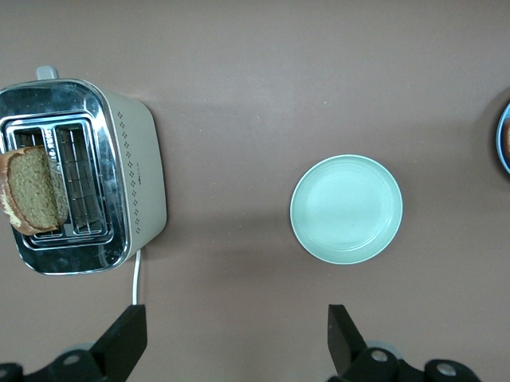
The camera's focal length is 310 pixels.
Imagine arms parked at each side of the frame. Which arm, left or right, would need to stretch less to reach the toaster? Left
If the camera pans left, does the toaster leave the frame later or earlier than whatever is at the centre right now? Later
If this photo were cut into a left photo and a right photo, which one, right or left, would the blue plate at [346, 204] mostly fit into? Right
